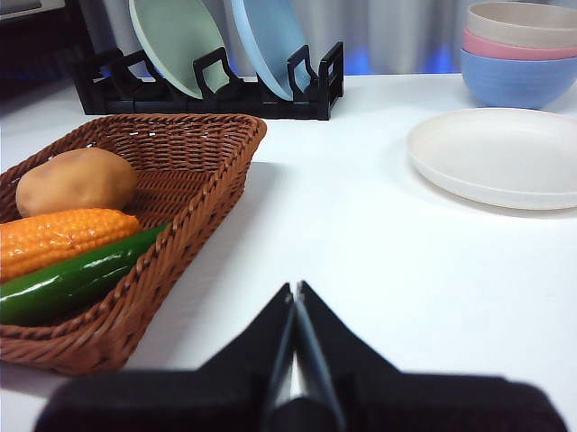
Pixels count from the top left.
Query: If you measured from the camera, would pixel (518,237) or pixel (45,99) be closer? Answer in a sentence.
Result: In this photo, of pixel (518,237) and pixel (45,99), the one closer to the camera is pixel (518,237).
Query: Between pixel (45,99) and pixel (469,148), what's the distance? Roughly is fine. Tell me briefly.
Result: Going straight from pixel (45,99) to pixel (469,148) covers 72 centimeters.
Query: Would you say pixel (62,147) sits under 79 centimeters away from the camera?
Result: Yes.
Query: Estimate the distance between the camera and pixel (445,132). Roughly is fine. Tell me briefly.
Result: Pixel (445,132) is at a depth of 45 centimeters.
